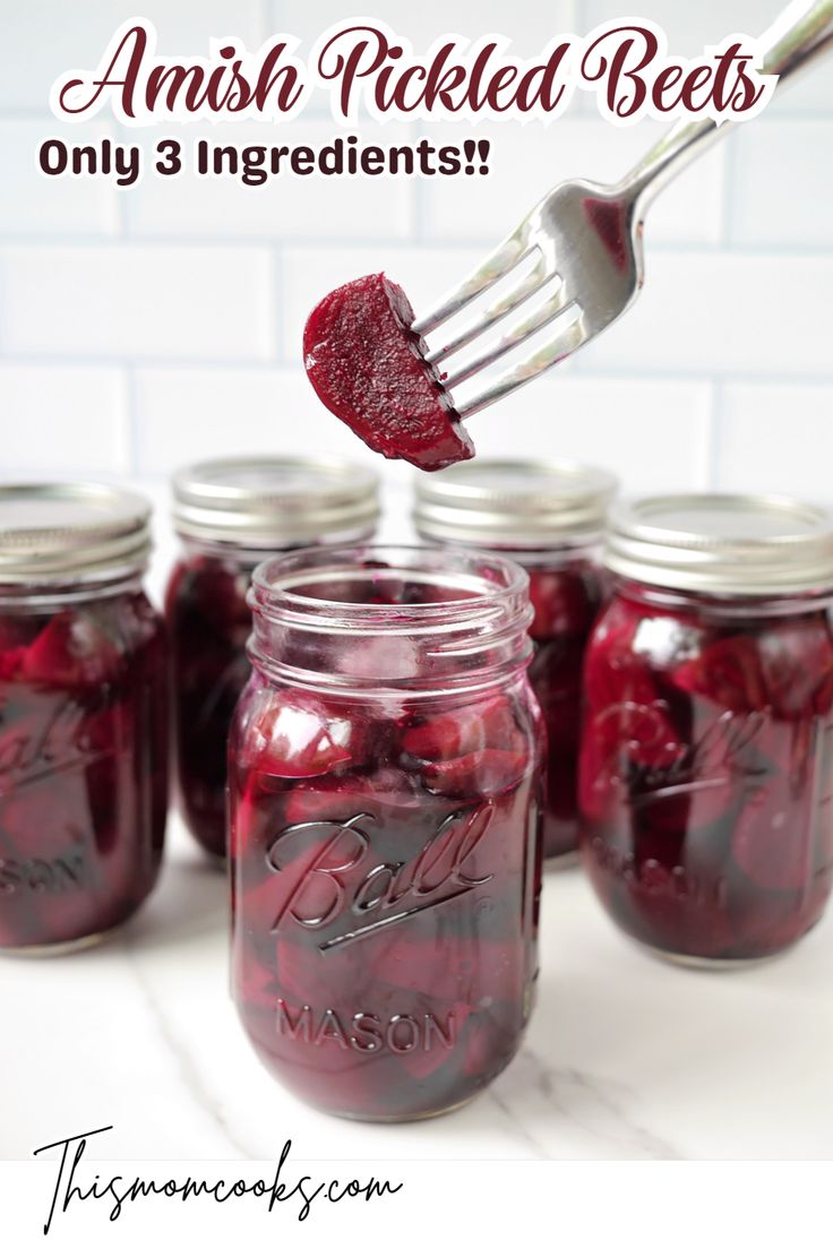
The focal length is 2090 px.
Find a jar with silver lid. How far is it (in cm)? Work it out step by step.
Position in the image: (219, 588)
Endpoints: (185, 820), (282, 457)
Apparent span = sqrt((282 - 185)^2 + (820 - 457)^2) = 376 px
Real span ≈ 11.7 cm
Depth = focal length * real span / apparent span = 2090 * 11.7 / 376 = 65.0 cm
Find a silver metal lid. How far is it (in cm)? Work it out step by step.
Position in the image: (274, 501)
Endpoints: (173, 504), (376, 499)
Apparent span = sqrt((376 - 173)^2 + (504 - 499)^2) = 203 px
Real span ≈ 6.2 cm
Depth = focal length * real span / apparent span = 2090 * 6.2 / 203 = 63.8 cm
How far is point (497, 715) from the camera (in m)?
0.535
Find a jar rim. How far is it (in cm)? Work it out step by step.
Position in the image: (393, 566)
Endpoints: (252, 584), (527, 580)
Apparent span = sqrt((527 - 252)^2 + (584 - 580)^2) = 275 px
Real span ≈ 7.5 cm
Depth = focal length * real span / apparent span = 2090 * 7.5 / 275 = 57.0 cm
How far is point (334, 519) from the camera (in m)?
0.639
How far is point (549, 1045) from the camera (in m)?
0.580
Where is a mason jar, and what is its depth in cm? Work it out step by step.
Position in the image: (385, 826)
Endpoints: (380, 1116), (389, 551)
Apparent span = sqrt((389 - 380)^2 + (1116 - 551)^2) = 565 px
Real span ≈ 14.3 cm
Depth = focal length * real span / apparent span = 2090 * 14.3 / 565 = 52.9 cm
